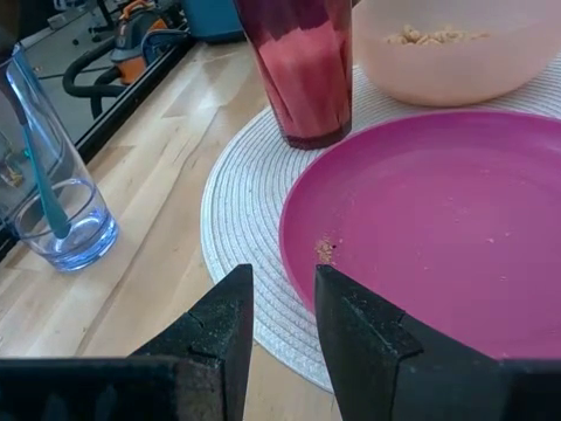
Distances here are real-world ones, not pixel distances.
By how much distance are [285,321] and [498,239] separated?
0.414 ft

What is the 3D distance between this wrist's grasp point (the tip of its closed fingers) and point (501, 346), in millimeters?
122

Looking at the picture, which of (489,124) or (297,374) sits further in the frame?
(489,124)

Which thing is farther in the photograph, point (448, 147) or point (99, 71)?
point (99, 71)

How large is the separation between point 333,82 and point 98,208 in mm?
203

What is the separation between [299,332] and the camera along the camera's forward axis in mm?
207

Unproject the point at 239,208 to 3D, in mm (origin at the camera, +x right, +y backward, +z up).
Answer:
(-33, -292, 1)

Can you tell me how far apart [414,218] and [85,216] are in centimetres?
22.8

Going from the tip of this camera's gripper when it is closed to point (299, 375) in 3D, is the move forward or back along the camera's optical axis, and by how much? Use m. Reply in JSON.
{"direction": "forward", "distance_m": 0.081}

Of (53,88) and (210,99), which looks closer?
(210,99)

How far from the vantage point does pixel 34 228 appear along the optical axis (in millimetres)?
248

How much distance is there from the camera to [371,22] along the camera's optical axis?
14.62 inches

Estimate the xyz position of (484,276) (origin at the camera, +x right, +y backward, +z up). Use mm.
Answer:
(105, -204, -34)

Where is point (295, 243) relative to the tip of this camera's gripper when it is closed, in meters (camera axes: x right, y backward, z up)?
(0.007, -0.119, 0.000)

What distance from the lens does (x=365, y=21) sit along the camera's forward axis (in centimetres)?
36.6

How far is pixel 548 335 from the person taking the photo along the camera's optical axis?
0.566 ft

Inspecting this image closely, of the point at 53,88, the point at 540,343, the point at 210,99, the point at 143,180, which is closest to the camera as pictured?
the point at 540,343

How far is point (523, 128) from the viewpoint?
0.254m

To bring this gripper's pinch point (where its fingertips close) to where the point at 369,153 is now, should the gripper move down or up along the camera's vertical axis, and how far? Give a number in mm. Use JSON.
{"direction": "up", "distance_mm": 61}

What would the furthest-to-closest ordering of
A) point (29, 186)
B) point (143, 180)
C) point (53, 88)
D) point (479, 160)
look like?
point (53, 88)
point (143, 180)
point (479, 160)
point (29, 186)

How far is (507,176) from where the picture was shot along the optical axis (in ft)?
0.807

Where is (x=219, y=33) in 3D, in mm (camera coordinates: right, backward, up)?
(-92, -558, 263)

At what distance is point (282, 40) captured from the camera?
26.1 cm

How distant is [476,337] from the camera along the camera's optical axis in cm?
18.0

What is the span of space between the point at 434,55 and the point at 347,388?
0.259 metres

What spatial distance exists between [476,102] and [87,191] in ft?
1.017

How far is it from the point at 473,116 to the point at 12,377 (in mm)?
293
